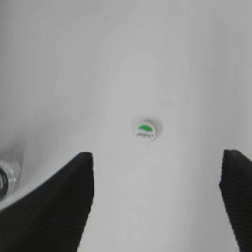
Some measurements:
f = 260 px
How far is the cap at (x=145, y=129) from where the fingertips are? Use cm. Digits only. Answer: 23.8
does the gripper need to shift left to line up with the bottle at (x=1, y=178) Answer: Yes.
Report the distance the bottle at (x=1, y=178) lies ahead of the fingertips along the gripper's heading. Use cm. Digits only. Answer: 18.6
